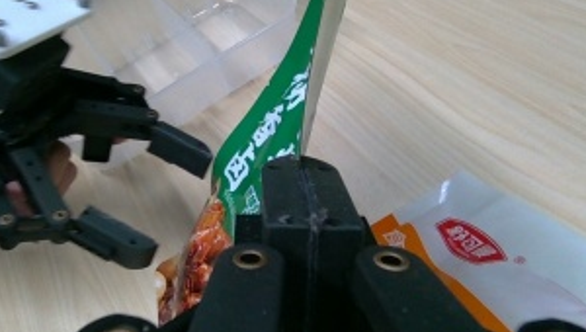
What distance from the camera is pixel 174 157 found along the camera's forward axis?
0.261m

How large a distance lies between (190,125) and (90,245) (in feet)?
0.599

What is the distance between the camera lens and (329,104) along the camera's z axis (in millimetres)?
354

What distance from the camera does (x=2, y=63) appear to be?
18.5 centimetres

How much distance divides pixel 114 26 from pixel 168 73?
0.070m

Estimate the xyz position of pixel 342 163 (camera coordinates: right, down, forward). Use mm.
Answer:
(36, -2, 319)

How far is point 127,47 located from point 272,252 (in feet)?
1.334

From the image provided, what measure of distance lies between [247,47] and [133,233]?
0.641ft

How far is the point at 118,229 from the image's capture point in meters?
0.197

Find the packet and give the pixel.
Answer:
(280, 124)

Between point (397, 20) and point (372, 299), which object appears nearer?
point (372, 299)

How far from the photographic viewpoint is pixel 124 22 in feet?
1.318

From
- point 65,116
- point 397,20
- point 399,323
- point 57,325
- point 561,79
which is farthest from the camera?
point 397,20

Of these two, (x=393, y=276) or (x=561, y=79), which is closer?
(x=393, y=276)

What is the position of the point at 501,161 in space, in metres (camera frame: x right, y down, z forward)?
(0.139, -0.003, 0.299)

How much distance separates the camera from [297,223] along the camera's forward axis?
7.8 centimetres

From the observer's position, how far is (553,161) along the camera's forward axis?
0.962ft

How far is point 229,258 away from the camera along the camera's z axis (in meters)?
0.070
